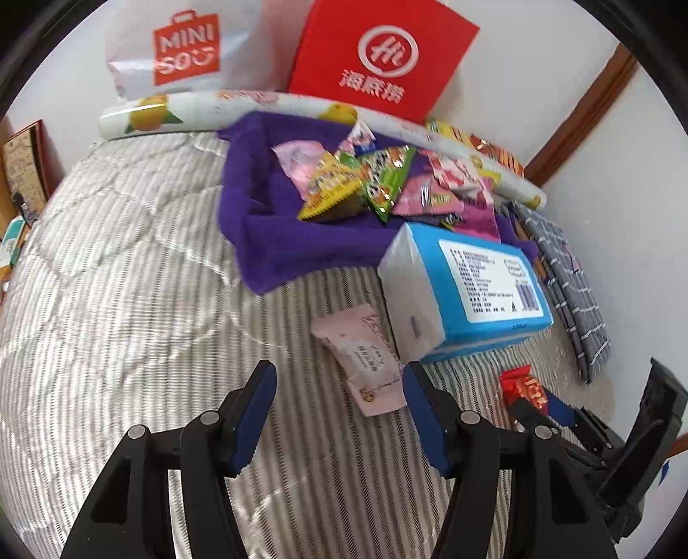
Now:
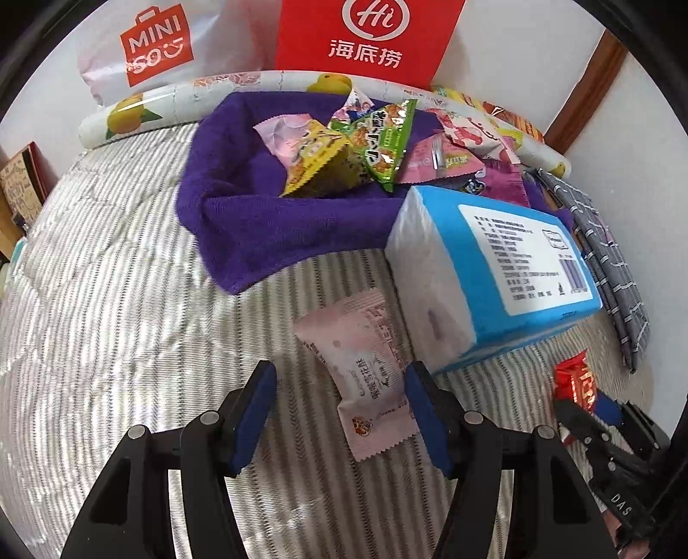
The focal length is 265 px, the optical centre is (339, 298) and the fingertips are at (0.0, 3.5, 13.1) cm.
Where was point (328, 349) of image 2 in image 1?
[337, 339]
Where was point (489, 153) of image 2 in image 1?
[469, 193]
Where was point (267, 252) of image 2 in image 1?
[289, 263]
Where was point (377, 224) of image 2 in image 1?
[375, 249]
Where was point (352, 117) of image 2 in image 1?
[357, 151]
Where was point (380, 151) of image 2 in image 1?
[380, 186]
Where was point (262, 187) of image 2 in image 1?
[280, 205]
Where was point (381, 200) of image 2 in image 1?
[380, 231]
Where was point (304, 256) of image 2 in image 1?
[317, 269]
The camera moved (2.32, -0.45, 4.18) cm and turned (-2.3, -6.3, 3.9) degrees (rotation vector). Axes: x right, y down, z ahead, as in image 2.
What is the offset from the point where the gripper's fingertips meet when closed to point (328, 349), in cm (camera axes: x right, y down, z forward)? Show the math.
Match in image 1: (337, 339)
Lens distortion: small
Without the rotation = (337, 339) rotated by (2.3, 6.3, -3.9) degrees = (369, 327)
Disparity in x = 369 - 328 = 41 px
Pixels from centre = 369 - 339 = 30 px
Depth = (focal length * move right - pixels from centre * move ahead) / disparity = (265 * 2.32 - 30 * 4.18) / 41 = (614.8 - 125.4) / 41 = 489.4 / 41 = 11.9 cm
Right of the camera = (x - centre x) * depth / focal length = (328 - 339) * 11.9 / 265 = -0.5 cm
Down from the camera = (y - centre y) * depth / focal length = (349 - 298) * 11.9 / 265 = 2.3 cm
Offset = (right, down, depth) - fingertips = (-0.5, 2.3, 11.9) - (0.0, 3.5, 13.1) = (-0.5, -1.2, -1.2) cm
If I closed now, would that point be between the fingertips? maybe
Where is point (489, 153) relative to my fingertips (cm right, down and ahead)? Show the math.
Match in image 1: (469, 193)
Lens distortion: too large to triangulate
Depth by eye: about 17.2 cm
Right of the camera: about 12.8 cm
Down from the camera: about -12.3 cm
Offset = (right, down, depth) - fingertips = (12.8, -12.3, 17.2) - (0.0, 3.5, 13.1) = (12.8, -15.8, 4.1) cm
If I closed now, would that point be between the fingertips? no
